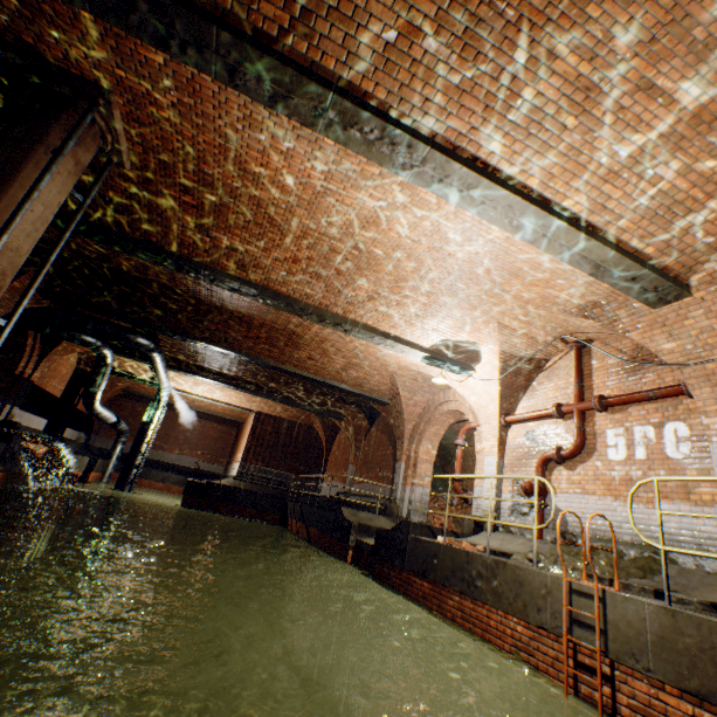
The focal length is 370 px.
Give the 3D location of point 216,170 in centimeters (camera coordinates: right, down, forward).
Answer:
(-229, -305, 598)

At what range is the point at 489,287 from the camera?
7402mm

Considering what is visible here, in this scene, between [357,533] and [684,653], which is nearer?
[684,653]

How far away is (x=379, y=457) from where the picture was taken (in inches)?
651

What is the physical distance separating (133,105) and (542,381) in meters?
9.78

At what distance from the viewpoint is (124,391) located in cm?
2453

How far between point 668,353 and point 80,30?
9439 millimetres

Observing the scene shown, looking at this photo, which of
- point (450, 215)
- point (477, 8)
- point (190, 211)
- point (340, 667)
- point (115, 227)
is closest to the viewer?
point (477, 8)

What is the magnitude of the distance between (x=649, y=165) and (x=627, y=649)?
5486 mm

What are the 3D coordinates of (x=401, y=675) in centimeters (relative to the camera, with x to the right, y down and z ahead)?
(84, 618, 741)

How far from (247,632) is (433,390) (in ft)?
38.3

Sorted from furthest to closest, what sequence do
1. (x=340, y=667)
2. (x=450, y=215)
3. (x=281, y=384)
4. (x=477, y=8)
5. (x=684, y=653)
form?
(x=281, y=384) > (x=340, y=667) > (x=450, y=215) > (x=684, y=653) > (x=477, y=8)

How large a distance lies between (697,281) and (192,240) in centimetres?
881

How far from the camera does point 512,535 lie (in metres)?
8.55

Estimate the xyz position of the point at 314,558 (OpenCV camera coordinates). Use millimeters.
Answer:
(-1621, 7230, 13637)

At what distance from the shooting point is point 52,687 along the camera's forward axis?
9250mm

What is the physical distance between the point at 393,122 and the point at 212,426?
29.9 m

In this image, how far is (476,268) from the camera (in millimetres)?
6897

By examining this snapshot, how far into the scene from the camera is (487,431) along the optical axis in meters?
10.3

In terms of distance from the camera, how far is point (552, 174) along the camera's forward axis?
4656mm

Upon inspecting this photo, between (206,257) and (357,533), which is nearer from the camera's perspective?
(206,257)

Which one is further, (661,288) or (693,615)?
(661,288)

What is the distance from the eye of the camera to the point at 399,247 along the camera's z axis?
6.84m
